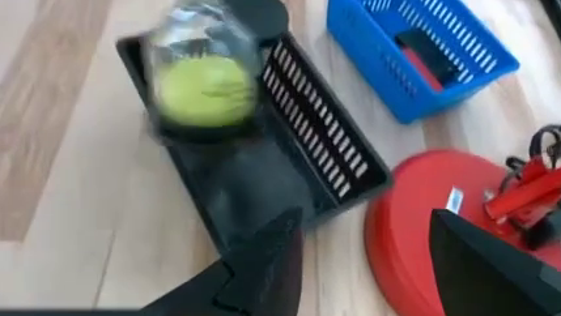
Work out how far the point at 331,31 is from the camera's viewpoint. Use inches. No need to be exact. It's about 15 inches away.
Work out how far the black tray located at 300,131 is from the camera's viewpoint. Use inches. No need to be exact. It's about 12 inches away.
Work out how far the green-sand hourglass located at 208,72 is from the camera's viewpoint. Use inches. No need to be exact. It's about 9 inches away.
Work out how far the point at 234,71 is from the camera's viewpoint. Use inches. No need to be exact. It's about 10 inches away.
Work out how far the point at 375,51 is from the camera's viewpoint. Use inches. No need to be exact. It's about 13 inches away.
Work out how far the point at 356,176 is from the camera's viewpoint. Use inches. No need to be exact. It's about 11 inches away.
